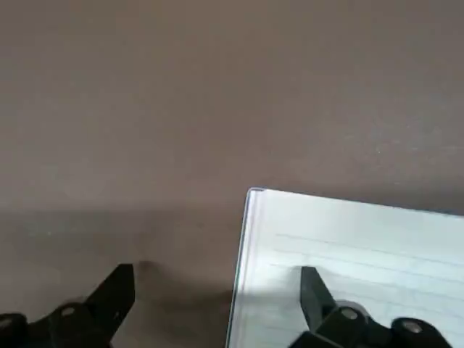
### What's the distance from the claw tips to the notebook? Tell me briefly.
The fingertips are 3.5 inches from the notebook.

